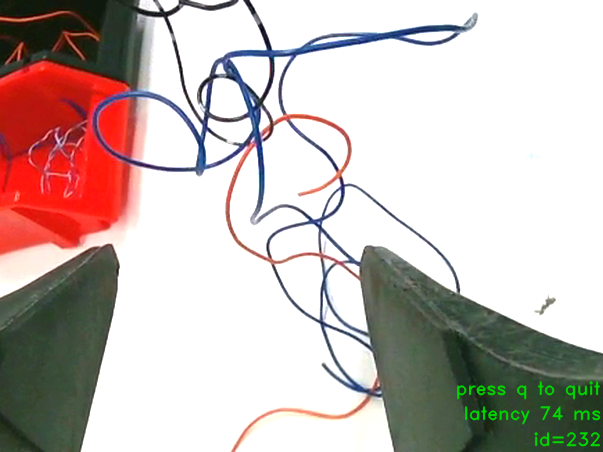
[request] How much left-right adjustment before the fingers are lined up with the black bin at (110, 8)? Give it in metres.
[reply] 0.120 metres to the left
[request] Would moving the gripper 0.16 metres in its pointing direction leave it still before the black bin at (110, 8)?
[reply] yes
